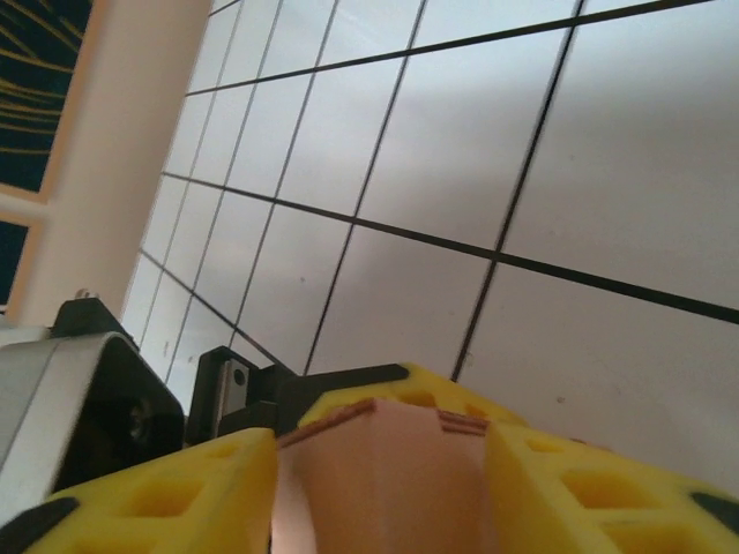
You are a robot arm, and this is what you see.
Of point (592,97) and point (223,264), which is a longer way from the camera?
Options: point (223,264) | point (592,97)
Answer: point (223,264)
camera-to-point (390,177) minus camera-to-point (409,344)?
Options: 0.8 cm | 1.6 cm | 6.8 cm | 3.3 cm
Answer: 3.3 cm
Is point (401,323) nearer the camera than point (249,20), or is it the reverse?
Options: point (401,323) | point (249,20)
Answer: point (401,323)
Please tell me the depth of point (402,106) as seen from the camera.
Options: 25.2 cm | 16.0 cm | 10.2 cm
Answer: 25.2 cm
Estimate the true distance between point (409,344) and point (223,264).
Options: 22.3 cm | 13.4 cm
Answer: 22.3 cm
Estimate the true distance between point (249,20) and point (592,97).
Options: 55.9 cm | 39.4 cm | 79.3 cm
Answer: 39.4 cm
Point (401,323) from point (402,106), distance?
Options: 12.1 cm | 6.1 cm
Answer: 12.1 cm
